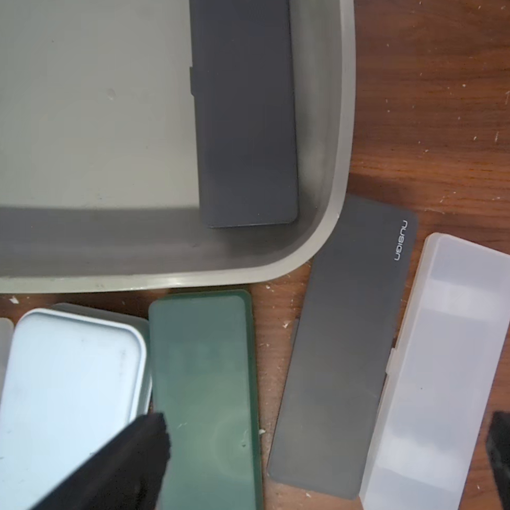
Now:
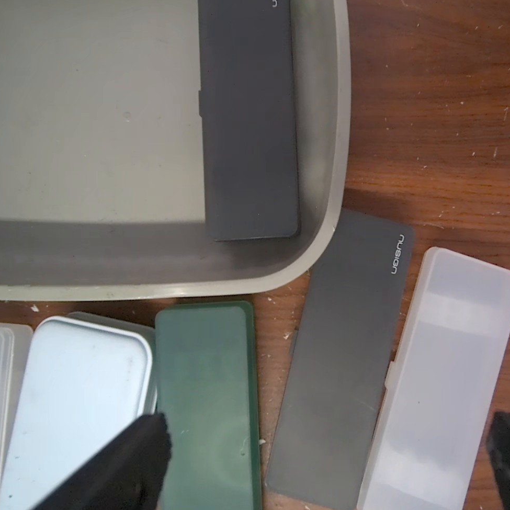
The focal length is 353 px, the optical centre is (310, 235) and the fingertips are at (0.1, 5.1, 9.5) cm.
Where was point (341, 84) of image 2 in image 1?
[346, 64]
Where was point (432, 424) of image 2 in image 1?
[433, 409]
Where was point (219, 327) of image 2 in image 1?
[217, 317]
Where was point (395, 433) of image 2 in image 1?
[397, 419]
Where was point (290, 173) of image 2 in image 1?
[289, 158]
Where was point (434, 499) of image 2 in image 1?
[435, 482]
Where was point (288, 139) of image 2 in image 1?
[286, 122]
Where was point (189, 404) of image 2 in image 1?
[186, 396]
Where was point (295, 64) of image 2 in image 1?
[293, 41]
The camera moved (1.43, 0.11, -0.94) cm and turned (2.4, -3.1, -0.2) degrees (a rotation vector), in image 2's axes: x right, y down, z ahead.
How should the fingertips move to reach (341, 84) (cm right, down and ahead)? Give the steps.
Match in image 1: (346, 64)
Lens distortion: small
With the camera's turn undone = (346, 64) rotated by (-2.4, 3.1, 0.2) degrees = (365, 81)
Disparity in x = 365 - 341 = 24 px
Pixels from centre = 365 - 310 = 55 px
Depth = (focal length · move right - pixels from centre · move ahead) / disparity = (353 · 1.43 - 55 · (-0.94)) / 24 = (504.79 - (-51.7)) / 24 = 556.49 / 24 = 23.2 cm
Right of the camera ≈ 2.0 cm
Down from the camera ≈ -9.3 cm
From the fingertips = (right, down, depth) - fingertips = (2.0, -9.3, 23.2) - (0.1, 5.1, 9.5) = (1.9, -14.4, 13.7) cm
Between the fingers? no
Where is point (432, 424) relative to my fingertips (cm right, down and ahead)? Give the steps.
Match in image 1: (433, 409)
Lens distortion: small
With the camera's turn undone = (433, 409) rotated by (-2.4, 3.1, 0.2) degrees = (457, 432)
Disparity in x = 457 - 432 = 25 px
Pixels from centre = 457 - 310 = 147 px
Depth = (focal length · move right - pixels from centre · move ahead) / disparity = (353 · 1.43 - 147 · (-0.94)) / 25 = (504.79 - (-138.18)) / 25 = 642.97 / 25 = 25.7 cm
Right of the camera ≈ 8.8 cm
Down from the camera ≈ 12.8 cm
From the fingertips = (right, down, depth) - fingertips = (8.8, 12.8, 25.7) - (0.1, 5.1, 9.5) = (8.7, 7.7, 16.2) cm
Between the fingers? no
